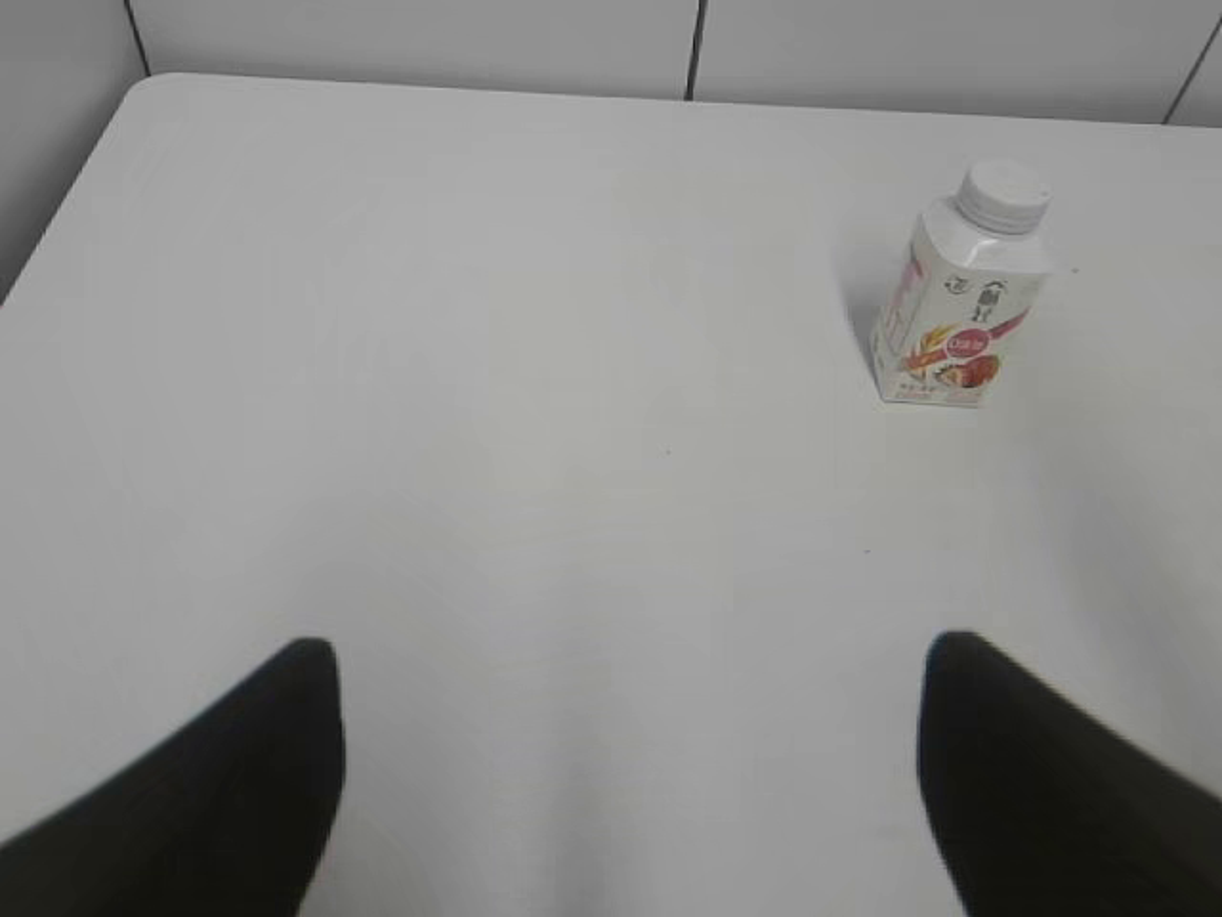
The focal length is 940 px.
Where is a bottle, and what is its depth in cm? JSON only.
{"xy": [978, 268], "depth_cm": 44.1}
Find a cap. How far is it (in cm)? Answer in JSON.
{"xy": [1003, 195], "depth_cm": 43.2}
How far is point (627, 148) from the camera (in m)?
0.66
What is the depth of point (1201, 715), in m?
0.39
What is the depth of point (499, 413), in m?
0.48
